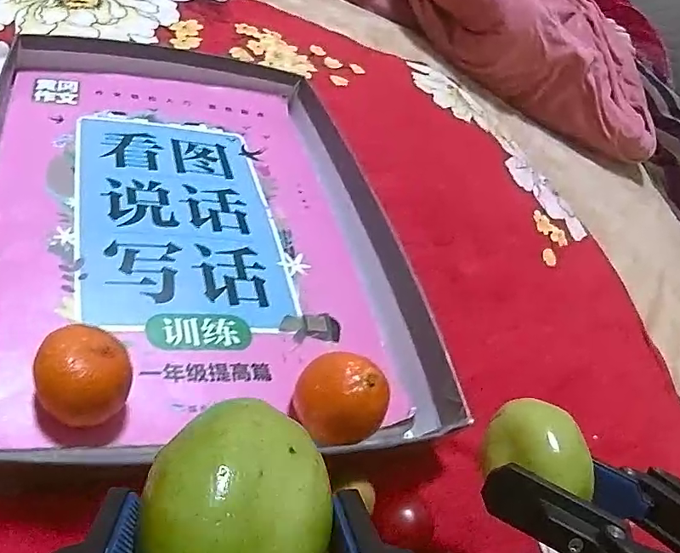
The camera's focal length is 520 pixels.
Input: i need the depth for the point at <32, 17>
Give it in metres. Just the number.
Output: 0.351
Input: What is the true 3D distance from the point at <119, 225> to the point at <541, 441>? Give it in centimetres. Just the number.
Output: 22.3
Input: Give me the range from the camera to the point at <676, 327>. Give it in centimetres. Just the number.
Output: 57.1
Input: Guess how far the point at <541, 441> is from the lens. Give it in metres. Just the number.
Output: 0.169
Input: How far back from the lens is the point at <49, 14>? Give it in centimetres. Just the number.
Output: 36.5
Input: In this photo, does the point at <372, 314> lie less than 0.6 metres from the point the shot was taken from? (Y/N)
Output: Y
